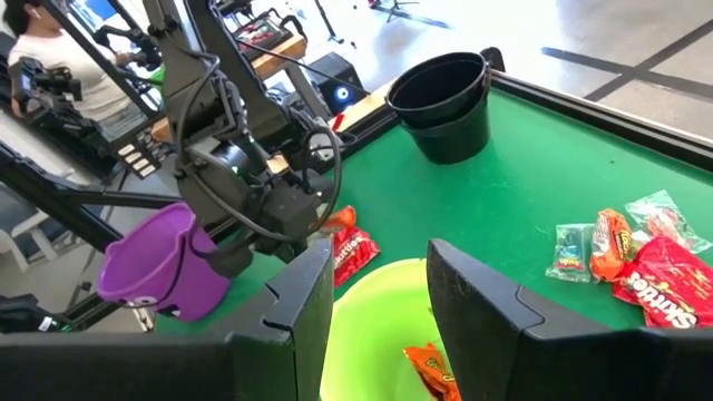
Prompt: From the camera's point of view, is the orange candy at <429, 368> or the spot at pixel <85, 172> farther away?
Response: spot at pixel <85, 172>

Prompt: From the camera's point of view, is the spot at pixel <144, 159> or the spot at pixel <31, 318> farther away?
Response: spot at pixel <144, 159>

Prompt: From the camera's point of view, is the spot at pixel <293, 152> or the spot at pixel <296, 40> farther away?
Response: spot at pixel <296, 40>

Prompt: From the camera's point of view, is the spot at pixel <394, 246> or the spot at pixel <271, 71> farther away?
Response: spot at pixel <271, 71>

Prompt: How far is the spot at pixel <394, 246> away from the orange candy at <429, 368> (metres)? Number only.
Response: 0.178

Prompt: The spot at pixel <144, 159> and the spot at pixel <271, 71>: distance (metres)? Number only.
Response: 0.750

